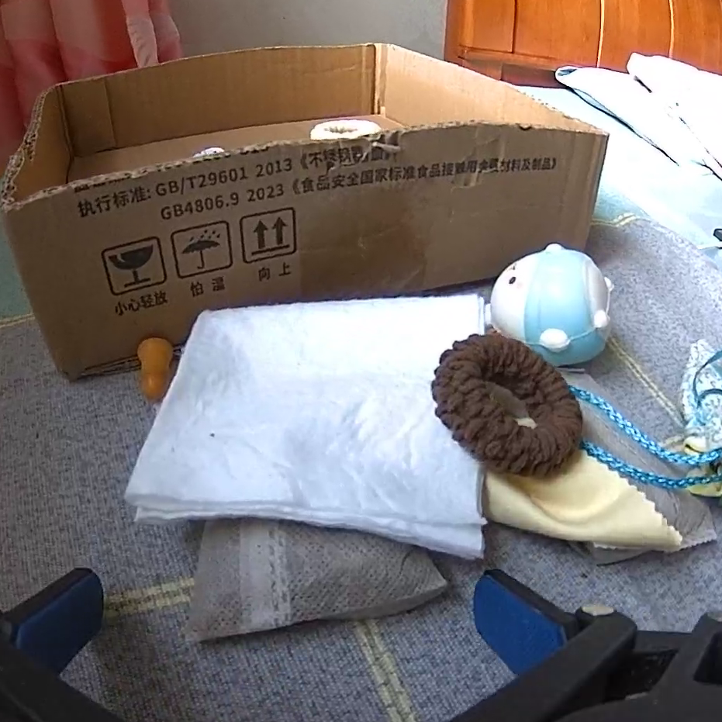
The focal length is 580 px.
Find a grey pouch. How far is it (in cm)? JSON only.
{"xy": [303, 585], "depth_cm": 13.9}
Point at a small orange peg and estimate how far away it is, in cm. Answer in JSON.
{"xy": [156, 367], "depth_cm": 20.1}
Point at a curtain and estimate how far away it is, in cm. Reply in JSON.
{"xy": [47, 34], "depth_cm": 58.2}
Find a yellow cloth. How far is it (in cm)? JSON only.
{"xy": [575, 503], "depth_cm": 14.5}
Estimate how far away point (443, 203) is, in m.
0.207
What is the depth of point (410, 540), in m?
0.138
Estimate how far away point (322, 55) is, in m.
0.360
